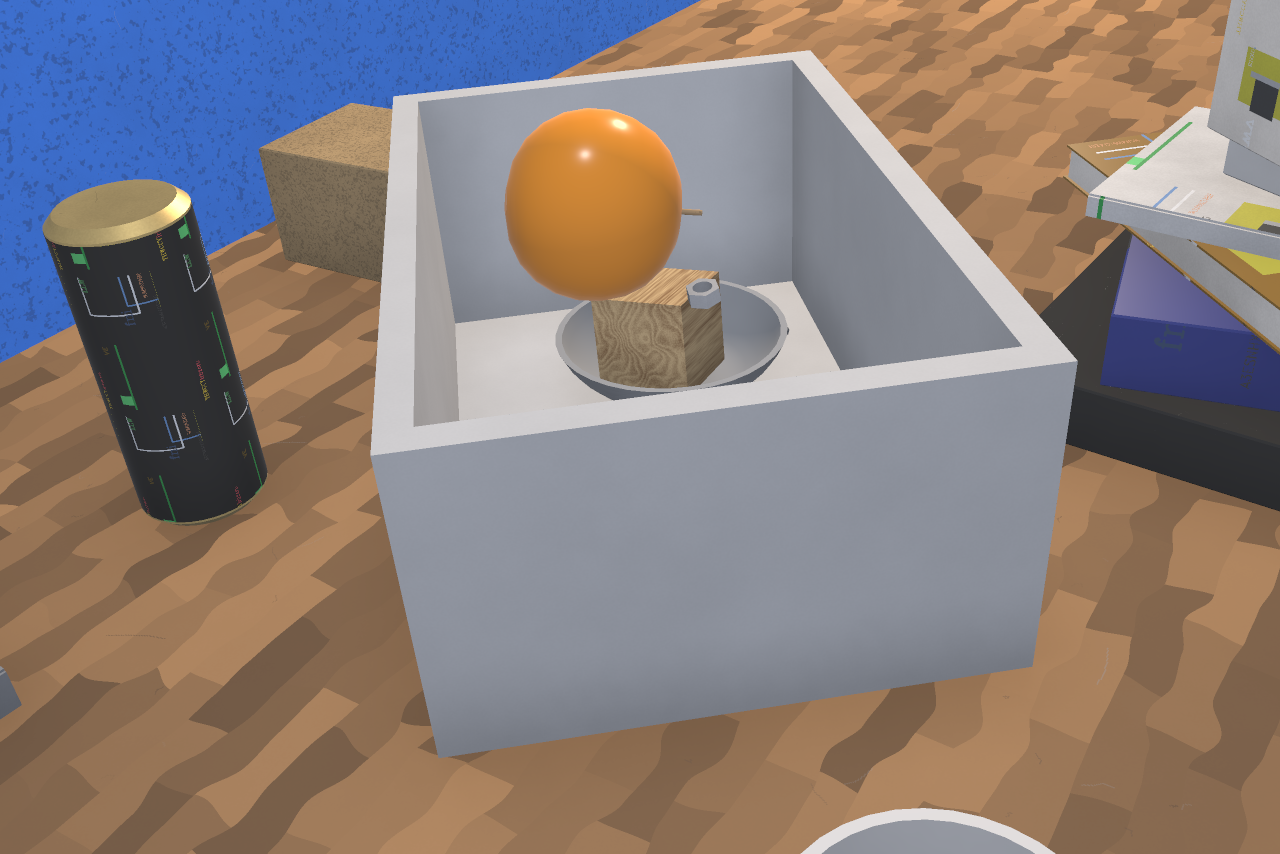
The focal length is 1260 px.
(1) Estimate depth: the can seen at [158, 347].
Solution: That's 47.2 cm.
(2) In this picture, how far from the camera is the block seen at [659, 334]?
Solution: Close to 53.8 cm.
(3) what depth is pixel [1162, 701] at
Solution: That's 40.8 cm.
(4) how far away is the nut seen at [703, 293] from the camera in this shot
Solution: The camera is 52.3 cm from the nut seen at [703, 293].
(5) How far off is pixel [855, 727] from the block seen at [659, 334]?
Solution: Roughly 19.9 cm.
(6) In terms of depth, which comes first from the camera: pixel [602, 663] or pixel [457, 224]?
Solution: Should be pixel [602, 663].
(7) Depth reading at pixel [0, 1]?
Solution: Roughly 81.7 cm from the viewpoint.
